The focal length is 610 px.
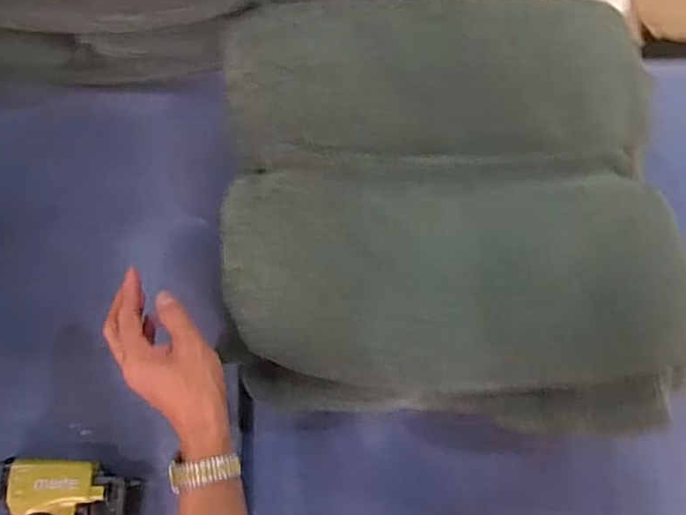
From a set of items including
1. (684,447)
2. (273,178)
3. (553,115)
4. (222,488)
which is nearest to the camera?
(222,488)

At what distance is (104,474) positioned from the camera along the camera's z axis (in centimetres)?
59.6

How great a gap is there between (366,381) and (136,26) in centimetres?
46.5

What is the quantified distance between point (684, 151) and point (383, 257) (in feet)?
1.696

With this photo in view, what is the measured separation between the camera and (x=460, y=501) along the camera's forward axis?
673mm

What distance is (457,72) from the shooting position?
67.1cm

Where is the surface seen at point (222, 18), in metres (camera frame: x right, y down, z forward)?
(-0.132, -0.255, 0.649)

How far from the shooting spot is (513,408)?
0.608 meters

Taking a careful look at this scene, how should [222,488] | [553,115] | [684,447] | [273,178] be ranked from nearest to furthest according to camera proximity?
[222,488], [273,178], [553,115], [684,447]

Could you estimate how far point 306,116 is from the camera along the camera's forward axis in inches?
24.56

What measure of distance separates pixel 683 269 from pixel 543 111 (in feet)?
0.679

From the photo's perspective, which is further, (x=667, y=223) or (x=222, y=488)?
(x=667, y=223)

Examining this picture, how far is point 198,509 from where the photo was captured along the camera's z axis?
46.1 centimetres

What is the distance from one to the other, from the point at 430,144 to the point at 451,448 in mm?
335

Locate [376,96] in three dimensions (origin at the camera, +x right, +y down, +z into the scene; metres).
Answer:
(0.031, -0.166, 0.642)

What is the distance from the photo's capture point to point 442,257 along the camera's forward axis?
58.8cm

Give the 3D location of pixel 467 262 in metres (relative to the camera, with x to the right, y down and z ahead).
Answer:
(0.114, 0.005, 0.589)

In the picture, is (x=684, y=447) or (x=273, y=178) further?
(x=684, y=447)

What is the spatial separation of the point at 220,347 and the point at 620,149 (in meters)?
0.460

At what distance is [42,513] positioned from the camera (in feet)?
1.894

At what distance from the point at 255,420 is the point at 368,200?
28.9cm

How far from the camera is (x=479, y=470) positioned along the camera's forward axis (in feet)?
2.233
